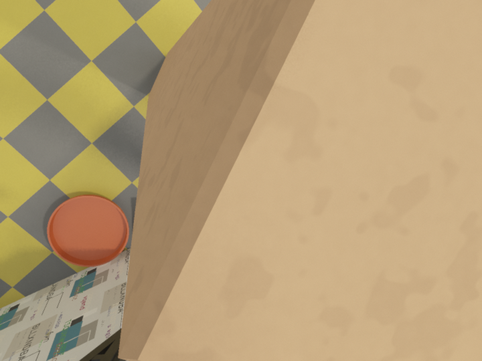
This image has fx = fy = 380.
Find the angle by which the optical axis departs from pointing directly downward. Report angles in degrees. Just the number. 20
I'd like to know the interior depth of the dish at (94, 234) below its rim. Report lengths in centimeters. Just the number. 0.6
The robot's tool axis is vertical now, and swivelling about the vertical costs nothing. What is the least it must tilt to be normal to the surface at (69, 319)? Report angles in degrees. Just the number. 90
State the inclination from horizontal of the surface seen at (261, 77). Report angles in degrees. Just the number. 45
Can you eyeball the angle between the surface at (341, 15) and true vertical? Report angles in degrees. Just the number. 90
